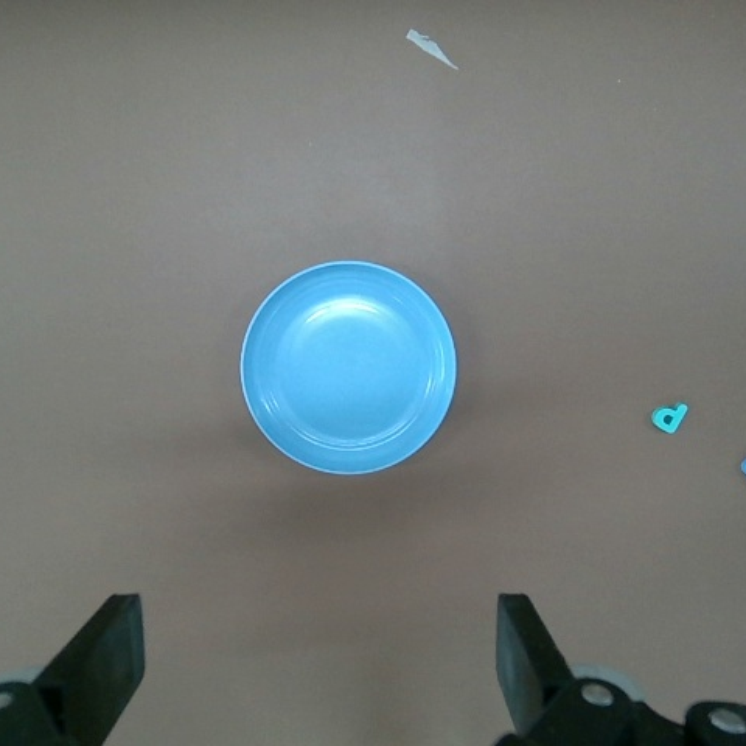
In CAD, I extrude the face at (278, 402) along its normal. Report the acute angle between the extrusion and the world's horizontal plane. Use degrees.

68

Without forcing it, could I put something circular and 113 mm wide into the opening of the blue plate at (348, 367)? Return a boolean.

True

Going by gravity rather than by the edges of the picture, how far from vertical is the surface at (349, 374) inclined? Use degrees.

88

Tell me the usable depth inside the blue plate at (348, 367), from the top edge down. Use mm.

19

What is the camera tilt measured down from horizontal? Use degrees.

82

